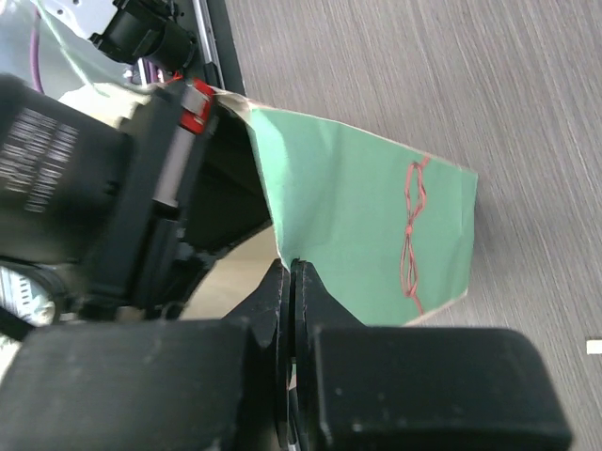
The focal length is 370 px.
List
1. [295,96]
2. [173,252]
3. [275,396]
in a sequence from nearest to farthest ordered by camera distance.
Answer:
[275,396], [173,252], [295,96]

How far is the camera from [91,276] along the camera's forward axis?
0.368ft

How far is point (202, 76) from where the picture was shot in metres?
0.51

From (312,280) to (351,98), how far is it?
363mm

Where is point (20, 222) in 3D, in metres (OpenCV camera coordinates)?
(-0.086, -0.001, 0.111)

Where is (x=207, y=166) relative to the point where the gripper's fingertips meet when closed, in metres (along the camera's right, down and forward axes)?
(-0.038, -0.043, 0.010)

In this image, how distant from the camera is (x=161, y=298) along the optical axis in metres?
0.14

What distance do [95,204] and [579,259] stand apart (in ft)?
1.33

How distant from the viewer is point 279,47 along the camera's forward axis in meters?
0.47

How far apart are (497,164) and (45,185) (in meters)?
0.39

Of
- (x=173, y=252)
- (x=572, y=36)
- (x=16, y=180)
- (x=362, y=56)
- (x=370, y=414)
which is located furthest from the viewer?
(x=362, y=56)

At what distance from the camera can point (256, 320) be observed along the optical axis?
3.34 inches

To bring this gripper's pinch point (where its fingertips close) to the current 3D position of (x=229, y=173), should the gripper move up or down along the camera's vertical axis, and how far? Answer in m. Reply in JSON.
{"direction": "up", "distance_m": 0.042}

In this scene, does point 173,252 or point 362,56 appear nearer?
point 173,252

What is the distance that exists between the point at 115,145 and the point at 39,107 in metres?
0.02

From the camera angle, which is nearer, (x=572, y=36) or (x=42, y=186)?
(x=42, y=186)

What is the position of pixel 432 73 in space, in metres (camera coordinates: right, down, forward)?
(0.142, -0.165, 0.400)

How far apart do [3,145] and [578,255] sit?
42.9 cm

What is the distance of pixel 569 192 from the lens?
1.152 ft

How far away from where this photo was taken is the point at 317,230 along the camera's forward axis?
0.505 feet

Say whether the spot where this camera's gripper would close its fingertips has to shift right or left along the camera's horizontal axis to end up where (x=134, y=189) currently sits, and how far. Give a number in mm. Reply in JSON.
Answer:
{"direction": "left", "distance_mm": 53}

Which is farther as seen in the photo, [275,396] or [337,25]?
[337,25]

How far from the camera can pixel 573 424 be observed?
0.35 m

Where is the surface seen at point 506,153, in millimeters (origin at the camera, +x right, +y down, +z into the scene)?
(208, -73, 372)

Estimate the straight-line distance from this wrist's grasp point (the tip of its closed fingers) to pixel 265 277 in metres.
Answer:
0.03

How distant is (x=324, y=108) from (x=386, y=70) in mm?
83

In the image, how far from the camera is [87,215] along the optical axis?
12.0cm
